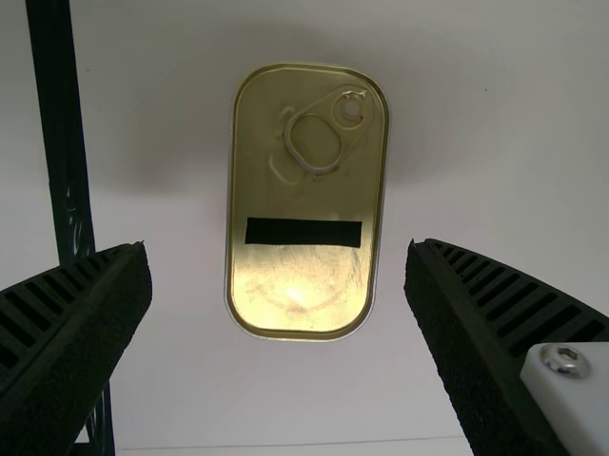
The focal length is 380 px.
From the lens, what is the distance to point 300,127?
0.13m

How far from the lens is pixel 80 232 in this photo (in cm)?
18.0

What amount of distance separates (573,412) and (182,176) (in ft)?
0.55

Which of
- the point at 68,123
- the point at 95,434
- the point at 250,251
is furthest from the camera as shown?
the point at 95,434

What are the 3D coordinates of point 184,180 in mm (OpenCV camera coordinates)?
(-58, -22, 178)

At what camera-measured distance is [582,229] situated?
193mm

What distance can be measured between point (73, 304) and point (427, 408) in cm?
19.4

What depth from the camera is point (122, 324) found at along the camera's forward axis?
0.317 ft

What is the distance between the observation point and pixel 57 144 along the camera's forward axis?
0.565 feet

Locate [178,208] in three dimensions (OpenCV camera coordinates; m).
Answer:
(-0.061, -0.009, 0.180)

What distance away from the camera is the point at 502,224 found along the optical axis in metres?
0.19

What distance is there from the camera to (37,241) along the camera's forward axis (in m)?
0.18

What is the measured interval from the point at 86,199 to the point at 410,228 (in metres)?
0.16

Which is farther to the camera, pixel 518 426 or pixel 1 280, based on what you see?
pixel 1 280

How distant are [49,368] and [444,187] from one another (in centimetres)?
17.2

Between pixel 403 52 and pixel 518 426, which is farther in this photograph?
pixel 403 52

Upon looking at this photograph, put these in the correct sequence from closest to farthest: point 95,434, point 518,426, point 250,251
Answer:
point 518,426 < point 250,251 < point 95,434

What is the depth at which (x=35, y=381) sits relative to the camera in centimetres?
6.3

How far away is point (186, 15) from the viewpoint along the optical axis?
0.17m

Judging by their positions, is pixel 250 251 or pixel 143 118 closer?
pixel 250 251

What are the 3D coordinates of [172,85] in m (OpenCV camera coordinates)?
(-0.061, -0.065, 0.170)

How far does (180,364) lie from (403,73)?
18.4cm

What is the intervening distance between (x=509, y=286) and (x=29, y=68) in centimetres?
20.7
